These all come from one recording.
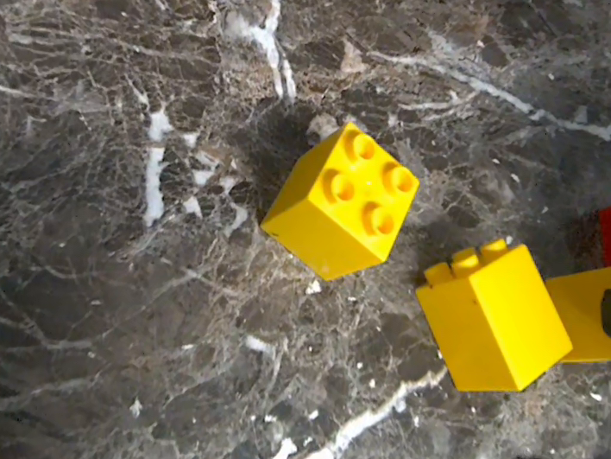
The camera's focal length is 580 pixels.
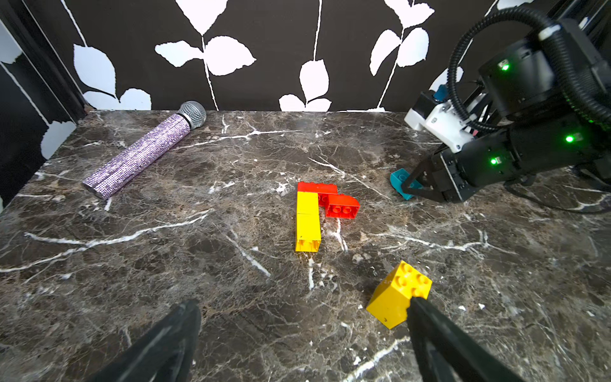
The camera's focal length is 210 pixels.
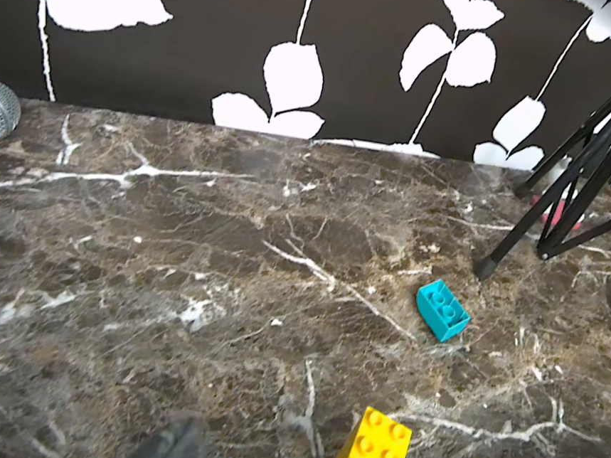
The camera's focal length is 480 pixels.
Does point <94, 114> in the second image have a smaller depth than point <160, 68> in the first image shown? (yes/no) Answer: No.
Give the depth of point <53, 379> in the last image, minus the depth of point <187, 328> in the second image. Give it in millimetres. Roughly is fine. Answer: 281 mm.
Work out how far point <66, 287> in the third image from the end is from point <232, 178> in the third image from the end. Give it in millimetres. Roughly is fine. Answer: 65 mm.
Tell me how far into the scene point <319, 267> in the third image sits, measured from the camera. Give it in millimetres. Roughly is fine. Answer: 484 mm.
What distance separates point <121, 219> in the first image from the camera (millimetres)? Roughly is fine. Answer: 187 mm.
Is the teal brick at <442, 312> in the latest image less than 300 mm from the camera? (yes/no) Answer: No.
